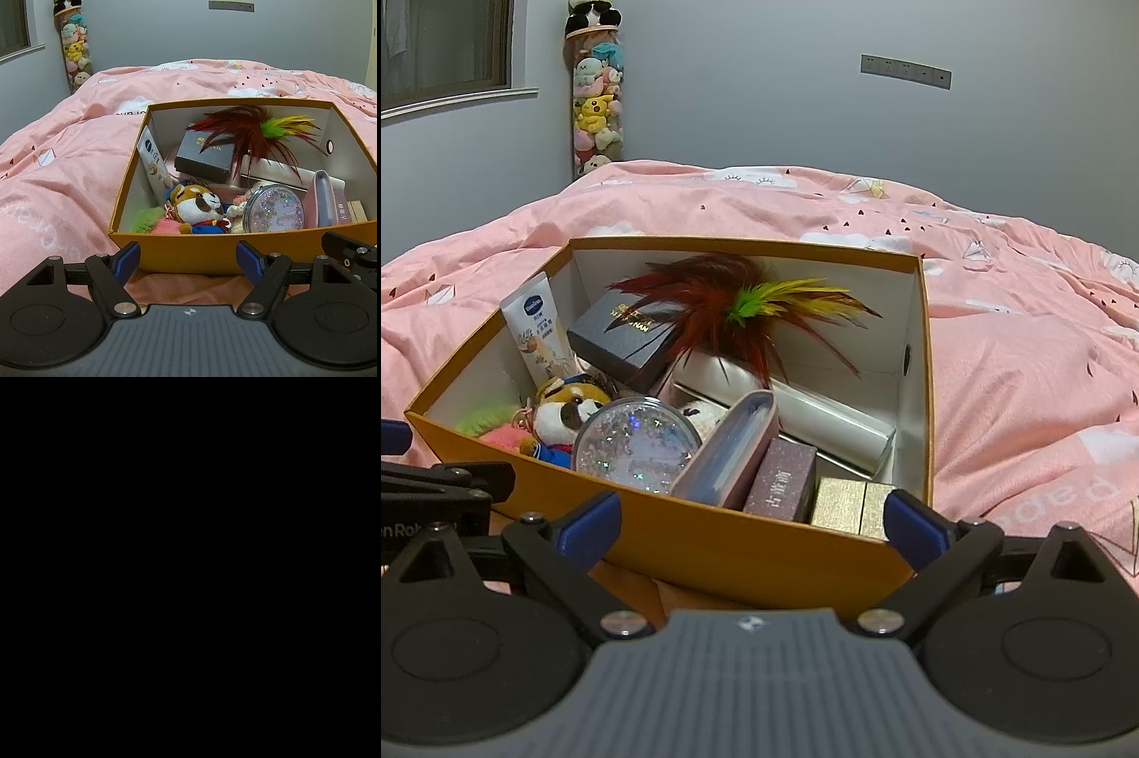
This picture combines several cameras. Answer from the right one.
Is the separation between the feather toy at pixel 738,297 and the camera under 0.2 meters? no
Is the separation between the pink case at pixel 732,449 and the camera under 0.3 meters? yes
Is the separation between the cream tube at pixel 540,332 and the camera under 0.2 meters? no
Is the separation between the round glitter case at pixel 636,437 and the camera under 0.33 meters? yes
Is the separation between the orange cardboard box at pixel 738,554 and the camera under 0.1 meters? no
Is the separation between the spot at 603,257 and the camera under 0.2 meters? no
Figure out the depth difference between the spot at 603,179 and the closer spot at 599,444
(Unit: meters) 0.861
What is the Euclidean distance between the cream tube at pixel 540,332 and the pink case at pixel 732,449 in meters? 0.214
